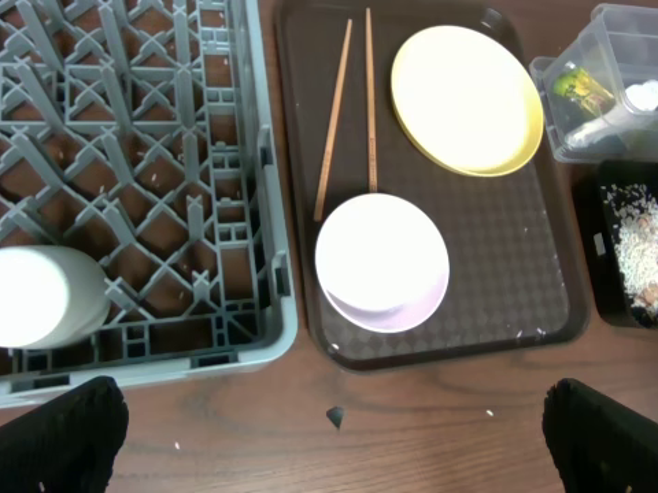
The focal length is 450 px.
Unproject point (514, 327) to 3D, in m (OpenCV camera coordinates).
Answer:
(0.185, 0.081, 0.443)

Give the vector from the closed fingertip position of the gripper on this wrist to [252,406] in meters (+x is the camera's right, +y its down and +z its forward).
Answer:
(-0.062, 0.097, 0.269)

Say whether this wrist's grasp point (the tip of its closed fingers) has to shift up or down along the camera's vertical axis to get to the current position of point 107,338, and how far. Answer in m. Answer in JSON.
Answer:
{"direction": "down", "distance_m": 0.036}

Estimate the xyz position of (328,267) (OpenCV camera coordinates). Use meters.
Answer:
(-0.001, 0.019, 0.392)

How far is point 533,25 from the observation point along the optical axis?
0.565 m

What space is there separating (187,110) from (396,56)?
228mm

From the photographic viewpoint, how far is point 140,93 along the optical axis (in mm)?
396

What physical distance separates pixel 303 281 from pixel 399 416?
14.7cm

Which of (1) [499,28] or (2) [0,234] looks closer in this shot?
(2) [0,234]

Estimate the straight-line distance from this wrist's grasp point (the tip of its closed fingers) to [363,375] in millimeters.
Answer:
312

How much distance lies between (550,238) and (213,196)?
0.356m

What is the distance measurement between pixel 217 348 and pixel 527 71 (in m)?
0.473

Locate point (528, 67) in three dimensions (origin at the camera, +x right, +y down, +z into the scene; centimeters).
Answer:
(24.1, -21.6, 53.5)

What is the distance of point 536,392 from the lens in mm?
434

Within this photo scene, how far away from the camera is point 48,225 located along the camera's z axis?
1.137 feet

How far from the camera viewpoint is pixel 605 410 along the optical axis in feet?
0.250

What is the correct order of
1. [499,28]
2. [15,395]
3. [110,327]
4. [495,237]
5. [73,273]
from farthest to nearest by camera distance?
[499,28]
[495,237]
[110,327]
[73,273]
[15,395]

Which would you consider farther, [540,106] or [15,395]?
[540,106]

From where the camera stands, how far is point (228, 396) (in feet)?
1.185

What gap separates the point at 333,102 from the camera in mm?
455

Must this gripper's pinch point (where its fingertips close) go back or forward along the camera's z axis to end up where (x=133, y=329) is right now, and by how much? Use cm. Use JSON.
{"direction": "forward", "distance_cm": 24.6}

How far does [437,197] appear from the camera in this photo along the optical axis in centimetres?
45.8

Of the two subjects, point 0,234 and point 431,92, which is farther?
point 431,92

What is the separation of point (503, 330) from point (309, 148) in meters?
0.263

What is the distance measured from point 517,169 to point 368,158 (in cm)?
16.3

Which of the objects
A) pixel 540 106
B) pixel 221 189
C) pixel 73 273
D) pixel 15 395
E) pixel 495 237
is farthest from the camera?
pixel 540 106

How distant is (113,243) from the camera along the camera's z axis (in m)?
0.359
